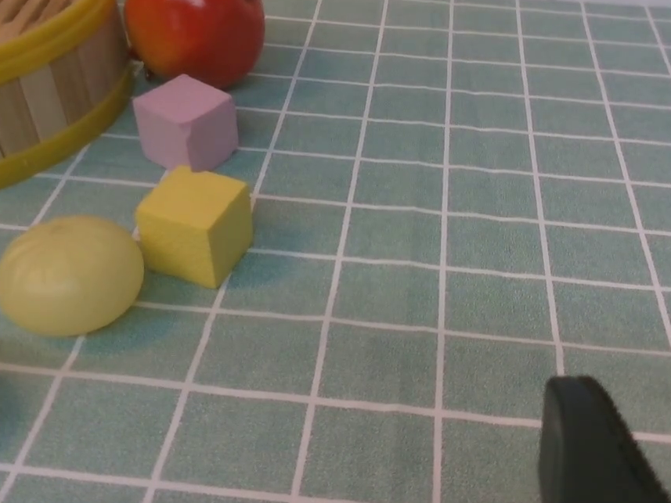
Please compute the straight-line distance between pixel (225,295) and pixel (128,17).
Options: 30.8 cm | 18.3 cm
18.3 cm
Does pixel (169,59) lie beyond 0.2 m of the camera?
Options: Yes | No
Yes
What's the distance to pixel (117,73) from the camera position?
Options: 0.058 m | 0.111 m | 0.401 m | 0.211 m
0.401 m
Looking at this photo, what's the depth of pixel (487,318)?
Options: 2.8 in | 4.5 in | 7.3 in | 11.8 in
11.8 in
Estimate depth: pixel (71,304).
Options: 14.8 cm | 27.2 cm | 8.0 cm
27.2 cm
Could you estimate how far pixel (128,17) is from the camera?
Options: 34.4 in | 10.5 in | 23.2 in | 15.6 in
15.6 in
